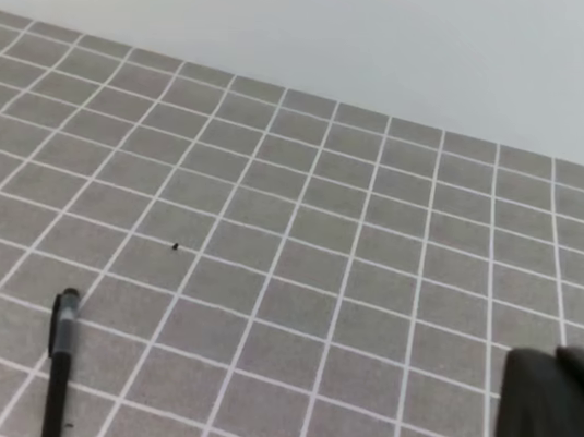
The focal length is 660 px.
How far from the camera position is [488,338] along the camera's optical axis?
0.52 meters

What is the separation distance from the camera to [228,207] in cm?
55.8

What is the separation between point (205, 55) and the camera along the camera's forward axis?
709 mm

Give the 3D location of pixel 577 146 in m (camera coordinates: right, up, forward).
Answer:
(0.302, 0.076, 0.715)

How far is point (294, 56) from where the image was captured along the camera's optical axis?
2.255ft

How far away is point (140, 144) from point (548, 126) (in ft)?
1.38

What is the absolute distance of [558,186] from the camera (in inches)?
27.94

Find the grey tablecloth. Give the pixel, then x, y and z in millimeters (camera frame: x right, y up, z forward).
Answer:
[322,237], at (26, -16, 561)

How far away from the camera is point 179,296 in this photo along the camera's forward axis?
1.563ft

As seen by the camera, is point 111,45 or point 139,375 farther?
point 111,45

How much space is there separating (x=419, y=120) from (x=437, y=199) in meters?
0.12

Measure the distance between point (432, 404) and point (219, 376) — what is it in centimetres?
14.8

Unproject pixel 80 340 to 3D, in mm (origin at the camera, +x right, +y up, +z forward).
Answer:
(-137, -79, 429)

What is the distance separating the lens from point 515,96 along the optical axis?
0.69 m

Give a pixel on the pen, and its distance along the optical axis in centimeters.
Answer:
[56, 378], 40.0 centimeters

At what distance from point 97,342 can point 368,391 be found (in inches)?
7.26

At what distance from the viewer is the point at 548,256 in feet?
2.02

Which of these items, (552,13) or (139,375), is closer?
(139,375)
